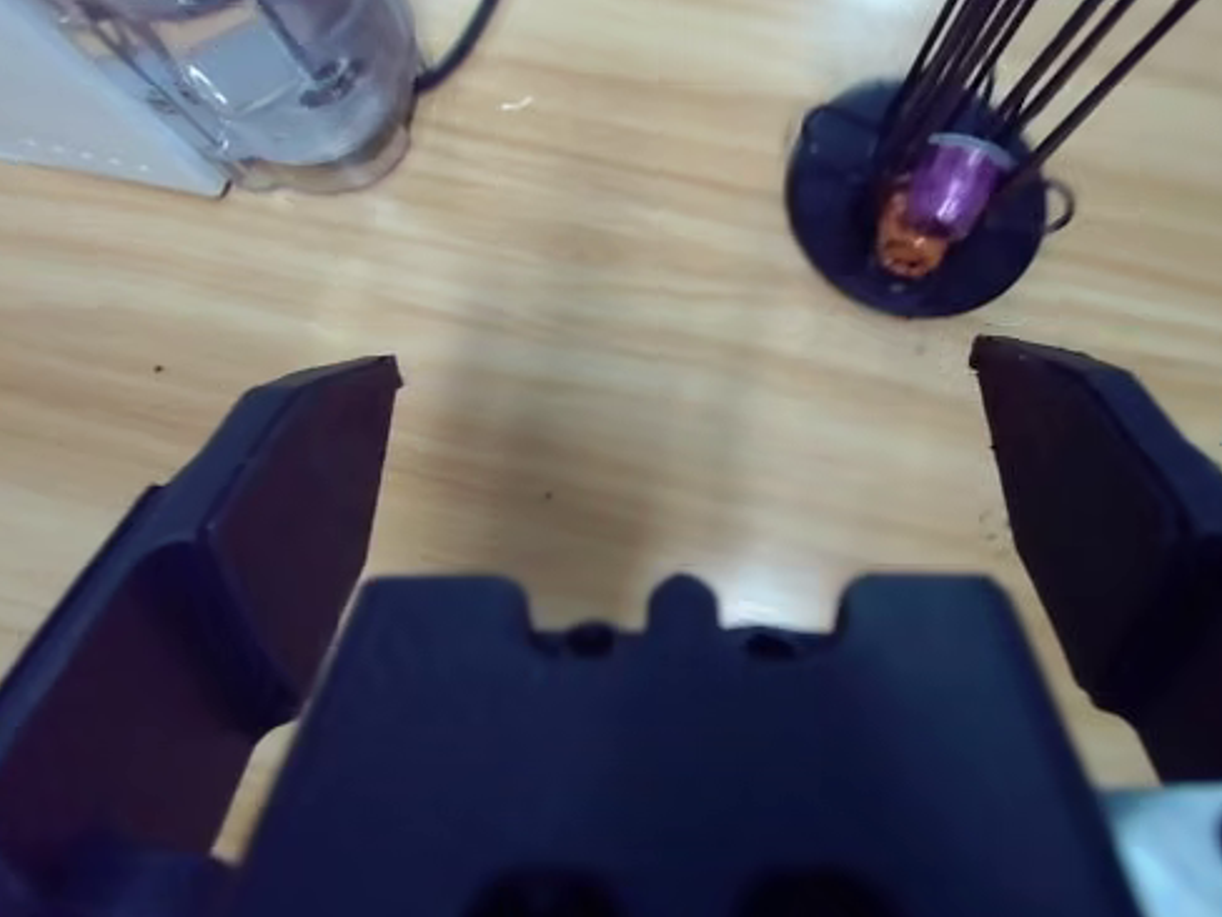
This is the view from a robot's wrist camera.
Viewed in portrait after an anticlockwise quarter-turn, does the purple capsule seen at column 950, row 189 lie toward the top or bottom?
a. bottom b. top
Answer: b
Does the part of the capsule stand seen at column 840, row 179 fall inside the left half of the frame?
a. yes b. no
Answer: b
